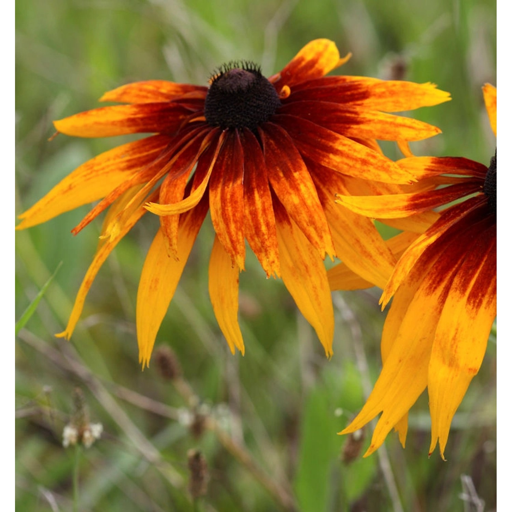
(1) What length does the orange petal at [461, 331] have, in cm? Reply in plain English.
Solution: It measures roughly 5.0 centimetres.
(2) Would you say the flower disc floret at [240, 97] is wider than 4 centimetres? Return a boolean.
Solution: False
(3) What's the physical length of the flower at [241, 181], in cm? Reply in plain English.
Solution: Looks like 10.1 centimetres.
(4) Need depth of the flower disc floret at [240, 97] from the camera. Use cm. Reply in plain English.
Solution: It's roughly 27.9 centimetres from the lens.
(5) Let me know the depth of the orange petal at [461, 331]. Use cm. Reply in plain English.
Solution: Its depth is about 23.8 centimetres.
